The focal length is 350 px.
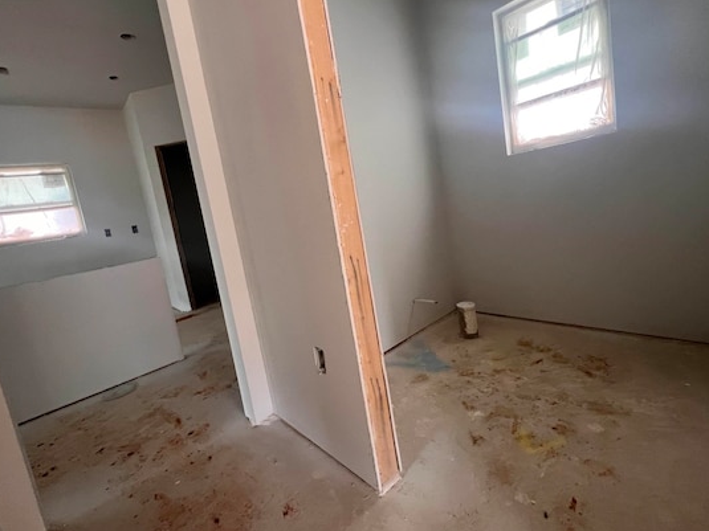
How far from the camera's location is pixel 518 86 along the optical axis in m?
2.41

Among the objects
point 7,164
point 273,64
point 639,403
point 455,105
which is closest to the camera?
point 273,64

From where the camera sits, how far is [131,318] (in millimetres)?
2807

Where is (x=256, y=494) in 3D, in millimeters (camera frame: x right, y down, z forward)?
(-412, 957, 1506)

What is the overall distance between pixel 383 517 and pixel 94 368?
2.45 m

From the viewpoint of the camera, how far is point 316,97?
1099 mm

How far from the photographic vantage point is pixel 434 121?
285 cm

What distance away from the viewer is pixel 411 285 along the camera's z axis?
280cm

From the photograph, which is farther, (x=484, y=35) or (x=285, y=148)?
(x=484, y=35)

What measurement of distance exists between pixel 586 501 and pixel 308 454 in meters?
1.11

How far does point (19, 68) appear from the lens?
3039 millimetres

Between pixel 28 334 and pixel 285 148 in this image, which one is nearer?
pixel 285 148

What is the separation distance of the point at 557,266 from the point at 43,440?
11.6 ft

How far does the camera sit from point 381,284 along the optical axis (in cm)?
259

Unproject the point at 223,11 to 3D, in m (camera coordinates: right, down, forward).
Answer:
(-0.54, -1.06, 1.38)

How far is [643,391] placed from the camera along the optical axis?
1756 millimetres

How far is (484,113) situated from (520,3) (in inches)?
27.2

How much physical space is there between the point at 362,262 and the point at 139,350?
8.11 feet

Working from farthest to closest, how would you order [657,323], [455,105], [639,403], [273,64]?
1. [455,105]
2. [657,323]
3. [639,403]
4. [273,64]

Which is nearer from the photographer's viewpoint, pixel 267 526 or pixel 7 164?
pixel 267 526

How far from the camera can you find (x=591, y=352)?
2.16 m

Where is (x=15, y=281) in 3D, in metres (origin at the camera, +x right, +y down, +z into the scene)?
(-3.90, 0.17, 3.97)

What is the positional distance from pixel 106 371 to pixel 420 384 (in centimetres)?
237
